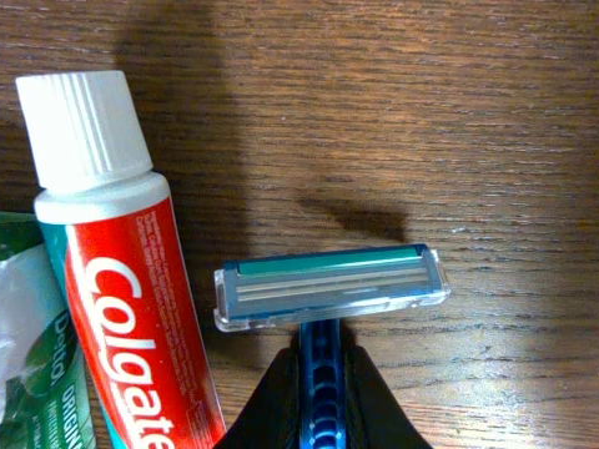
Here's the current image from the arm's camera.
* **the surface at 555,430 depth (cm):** 9.8
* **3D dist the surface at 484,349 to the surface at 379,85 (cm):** 6.5
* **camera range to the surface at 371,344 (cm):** 9.5
